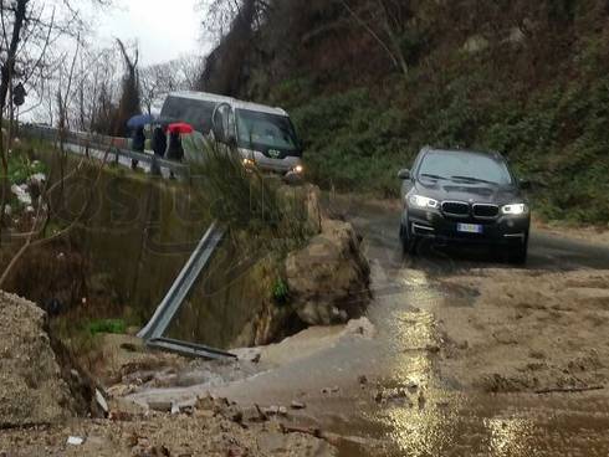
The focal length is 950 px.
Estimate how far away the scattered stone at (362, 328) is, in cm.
964.5
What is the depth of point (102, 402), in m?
6.586
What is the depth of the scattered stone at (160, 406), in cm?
726.6
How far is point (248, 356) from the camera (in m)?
9.898
